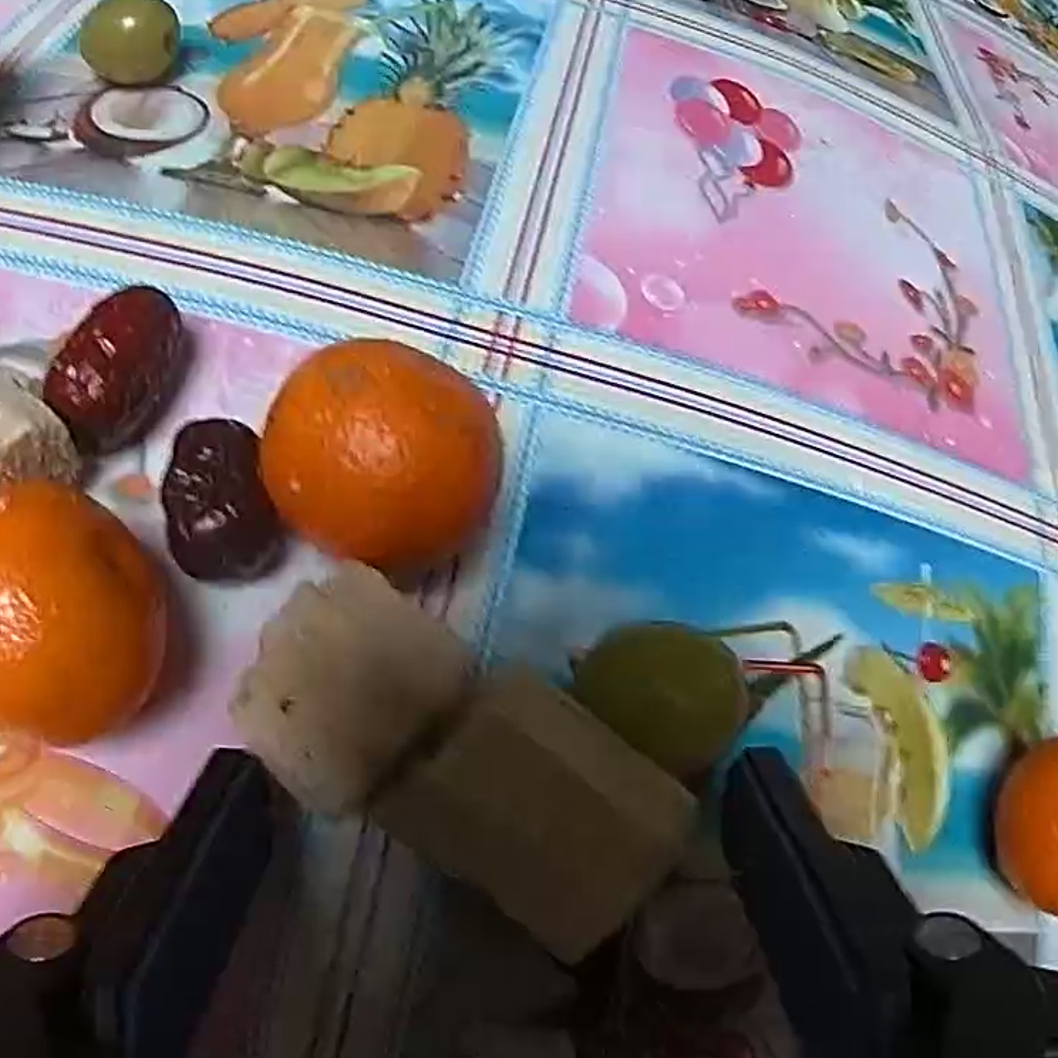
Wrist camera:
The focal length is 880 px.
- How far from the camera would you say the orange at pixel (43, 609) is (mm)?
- Depth: 100 mm.
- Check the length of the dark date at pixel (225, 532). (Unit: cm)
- I'd put the dark date at pixel (225, 532) at 2.6 cm.
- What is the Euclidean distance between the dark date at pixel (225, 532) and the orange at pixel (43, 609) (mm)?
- Best guess: 33 mm.
